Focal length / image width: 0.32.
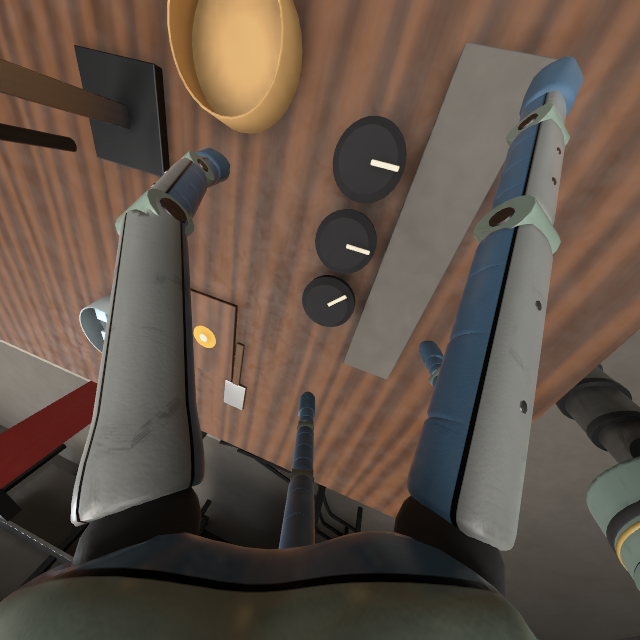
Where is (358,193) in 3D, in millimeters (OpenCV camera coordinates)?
(49, -161, 294)

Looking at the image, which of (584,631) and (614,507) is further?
(584,631)

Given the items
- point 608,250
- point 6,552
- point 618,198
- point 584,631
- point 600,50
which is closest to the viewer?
point 600,50

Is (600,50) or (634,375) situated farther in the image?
(634,375)

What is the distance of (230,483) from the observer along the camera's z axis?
9.078 feet

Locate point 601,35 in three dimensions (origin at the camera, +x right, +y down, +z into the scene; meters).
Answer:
(0.271, -0.274, 0.222)

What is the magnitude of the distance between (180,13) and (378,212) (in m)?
0.338

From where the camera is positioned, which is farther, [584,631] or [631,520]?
[584,631]

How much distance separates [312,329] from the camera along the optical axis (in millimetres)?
460

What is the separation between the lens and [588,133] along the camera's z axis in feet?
0.823

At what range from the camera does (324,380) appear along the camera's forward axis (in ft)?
1.674

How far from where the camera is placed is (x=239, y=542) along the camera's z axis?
3579mm

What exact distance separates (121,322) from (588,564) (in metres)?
3.240

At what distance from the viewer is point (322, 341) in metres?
0.466

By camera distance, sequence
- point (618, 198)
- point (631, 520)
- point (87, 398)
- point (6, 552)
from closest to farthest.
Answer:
point (618, 198), point (631, 520), point (87, 398), point (6, 552)

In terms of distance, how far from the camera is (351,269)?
34.2cm

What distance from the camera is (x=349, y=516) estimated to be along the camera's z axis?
2.360 m

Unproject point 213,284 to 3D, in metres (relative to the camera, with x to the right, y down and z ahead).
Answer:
(-0.221, -0.074, 0.477)

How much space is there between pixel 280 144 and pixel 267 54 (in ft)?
0.303

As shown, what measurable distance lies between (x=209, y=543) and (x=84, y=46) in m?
0.643

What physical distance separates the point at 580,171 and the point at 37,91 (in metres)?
0.637

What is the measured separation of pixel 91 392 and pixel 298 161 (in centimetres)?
273.3

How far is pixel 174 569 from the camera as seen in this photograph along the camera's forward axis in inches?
1.00
